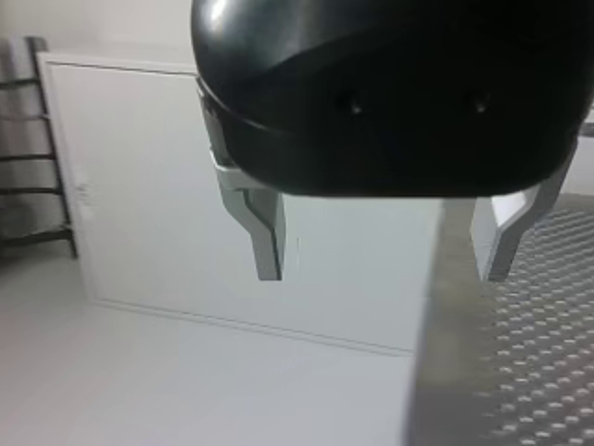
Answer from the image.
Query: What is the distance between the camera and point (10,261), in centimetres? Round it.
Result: About 193 centimetres
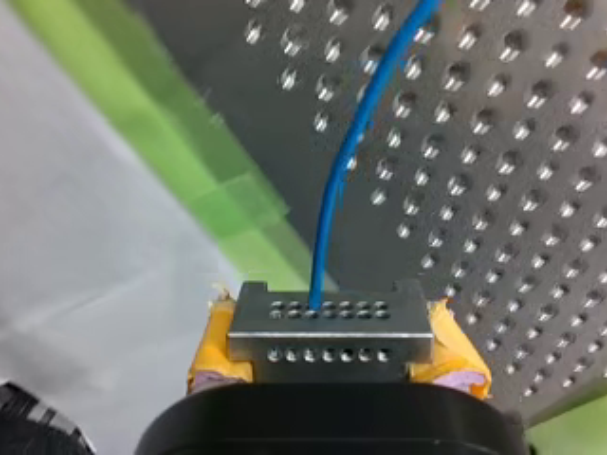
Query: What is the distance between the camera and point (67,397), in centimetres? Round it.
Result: About 42 centimetres
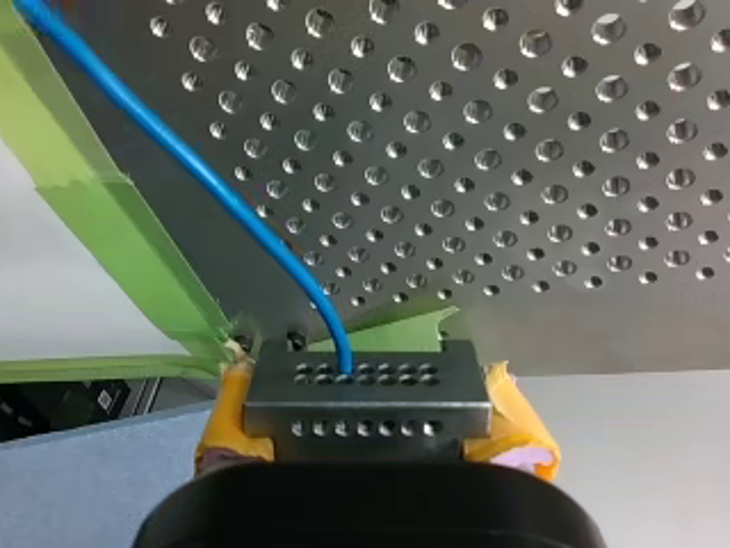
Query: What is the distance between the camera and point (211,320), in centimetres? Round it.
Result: About 34 centimetres
